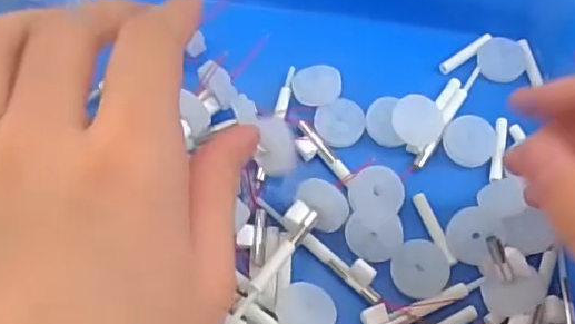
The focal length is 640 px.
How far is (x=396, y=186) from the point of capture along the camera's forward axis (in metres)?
0.247

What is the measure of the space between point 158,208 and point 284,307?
0.092m

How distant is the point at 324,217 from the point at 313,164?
3.2 centimetres

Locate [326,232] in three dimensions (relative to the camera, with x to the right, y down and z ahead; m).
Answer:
(0.015, 0.026, 0.240)

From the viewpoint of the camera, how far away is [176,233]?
0.488ft

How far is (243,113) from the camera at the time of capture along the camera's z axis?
0.256 meters

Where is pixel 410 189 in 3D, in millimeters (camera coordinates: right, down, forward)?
(50, 11, 256)

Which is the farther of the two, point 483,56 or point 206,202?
point 483,56

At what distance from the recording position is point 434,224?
0.247 metres

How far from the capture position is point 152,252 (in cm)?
14.2

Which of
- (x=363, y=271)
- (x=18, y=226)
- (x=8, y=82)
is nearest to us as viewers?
(x=18, y=226)

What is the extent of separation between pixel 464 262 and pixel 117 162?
0.148 meters

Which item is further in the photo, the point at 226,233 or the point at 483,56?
the point at 483,56

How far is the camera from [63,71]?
0.159 meters

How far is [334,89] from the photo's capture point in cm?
27.1

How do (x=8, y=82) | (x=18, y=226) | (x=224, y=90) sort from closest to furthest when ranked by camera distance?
(x=18, y=226) < (x=8, y=82) < (x=224, y=90)

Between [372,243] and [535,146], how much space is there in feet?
0.240

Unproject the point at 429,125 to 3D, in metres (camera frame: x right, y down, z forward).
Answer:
(0.059, -0.015, 0.262)

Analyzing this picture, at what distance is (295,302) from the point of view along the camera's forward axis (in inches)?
8.76

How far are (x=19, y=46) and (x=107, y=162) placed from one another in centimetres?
4.9

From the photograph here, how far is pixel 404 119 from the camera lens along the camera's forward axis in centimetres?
26.0

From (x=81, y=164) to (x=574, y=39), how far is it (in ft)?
0.727

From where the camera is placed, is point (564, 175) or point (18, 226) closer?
point (18, 226)
